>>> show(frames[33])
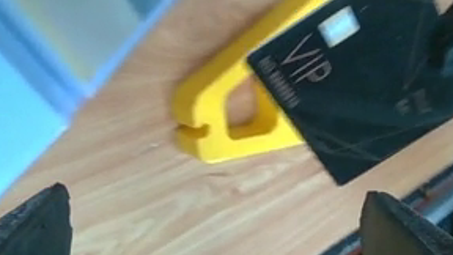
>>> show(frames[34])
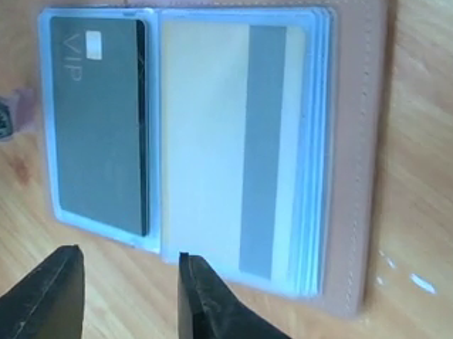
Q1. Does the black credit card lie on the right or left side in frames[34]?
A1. left

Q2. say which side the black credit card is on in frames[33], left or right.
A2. right

